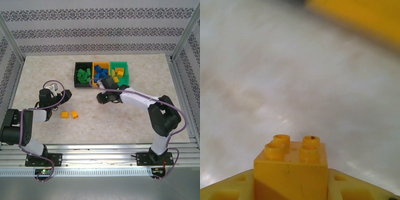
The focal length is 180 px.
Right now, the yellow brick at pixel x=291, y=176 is 0.020 meters from the gripper tips.
